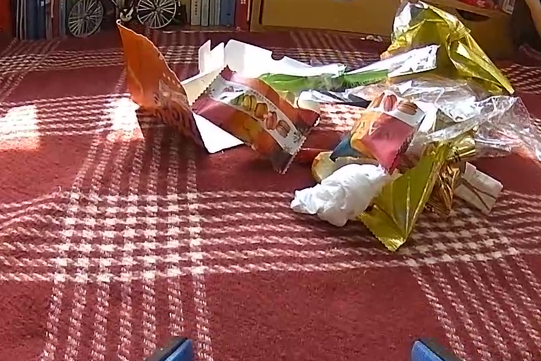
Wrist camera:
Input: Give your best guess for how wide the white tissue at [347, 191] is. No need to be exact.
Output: 30mm
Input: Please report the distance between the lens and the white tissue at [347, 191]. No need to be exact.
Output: 268mm
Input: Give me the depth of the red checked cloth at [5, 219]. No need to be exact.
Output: 245mm
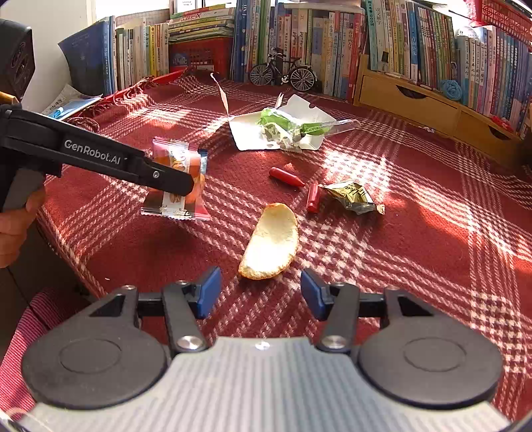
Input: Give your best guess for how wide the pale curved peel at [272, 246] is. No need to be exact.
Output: 37mm
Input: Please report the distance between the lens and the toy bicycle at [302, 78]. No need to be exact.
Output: 574mm
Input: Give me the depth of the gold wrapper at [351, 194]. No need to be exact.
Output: 224mm
